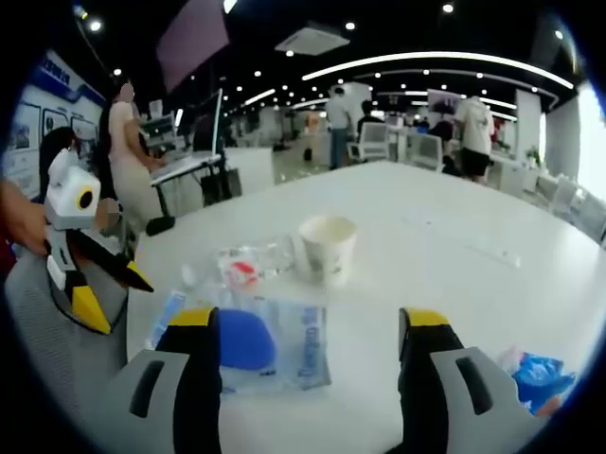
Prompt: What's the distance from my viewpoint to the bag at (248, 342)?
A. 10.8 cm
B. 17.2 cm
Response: B

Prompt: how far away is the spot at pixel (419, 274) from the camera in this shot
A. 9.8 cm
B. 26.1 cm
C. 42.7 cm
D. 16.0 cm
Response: B

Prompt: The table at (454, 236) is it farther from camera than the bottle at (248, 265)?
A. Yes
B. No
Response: A

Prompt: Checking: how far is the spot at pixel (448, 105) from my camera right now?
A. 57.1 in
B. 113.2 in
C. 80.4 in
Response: C

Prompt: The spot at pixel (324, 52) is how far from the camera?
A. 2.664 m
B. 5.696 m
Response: A

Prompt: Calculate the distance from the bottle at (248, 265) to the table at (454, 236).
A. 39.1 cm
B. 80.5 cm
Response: A

